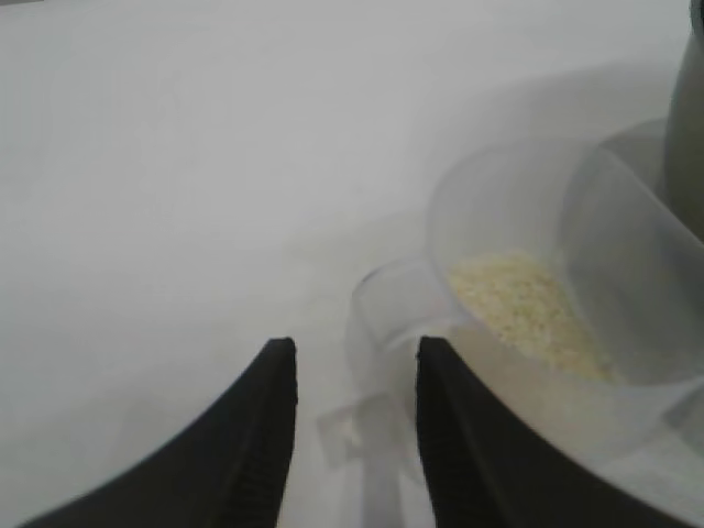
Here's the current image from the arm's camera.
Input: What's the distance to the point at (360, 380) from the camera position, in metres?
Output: Approximately 0.188 m.
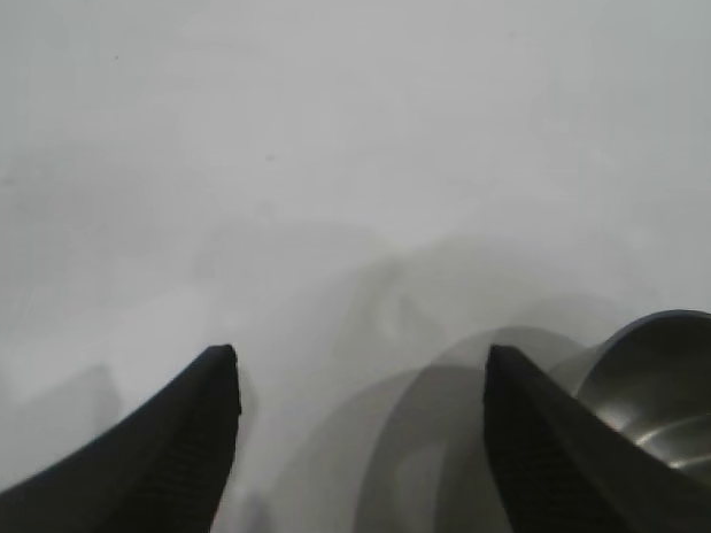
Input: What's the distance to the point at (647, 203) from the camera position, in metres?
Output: Approximately 0.441 m.
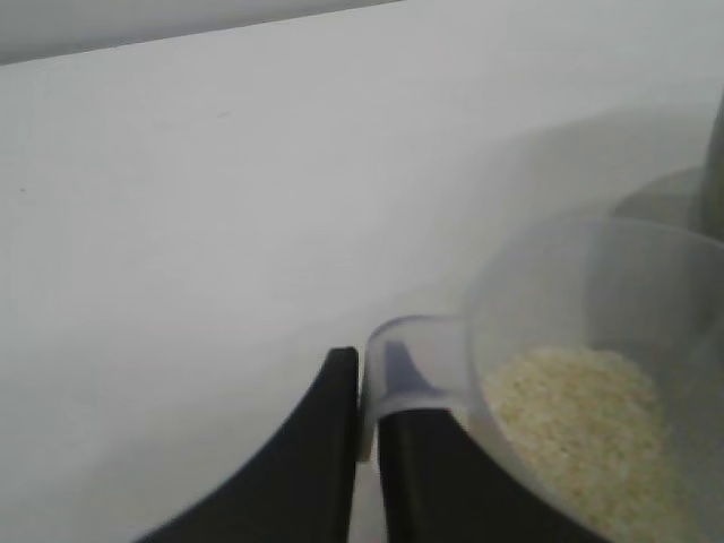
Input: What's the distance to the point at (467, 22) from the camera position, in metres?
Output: Approximately 0.380 m.
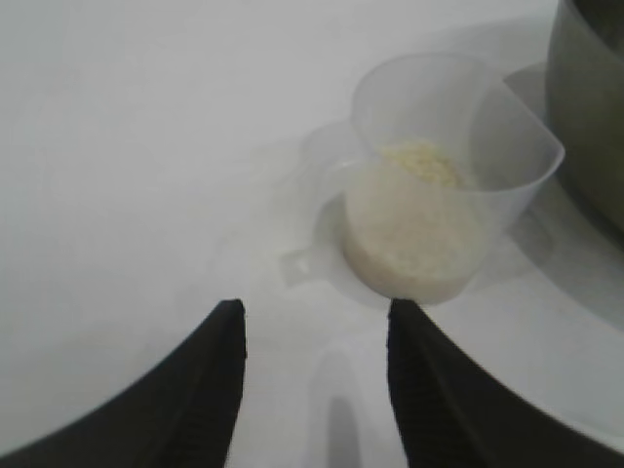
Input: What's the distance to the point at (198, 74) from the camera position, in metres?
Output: Approximately 0.304 m.
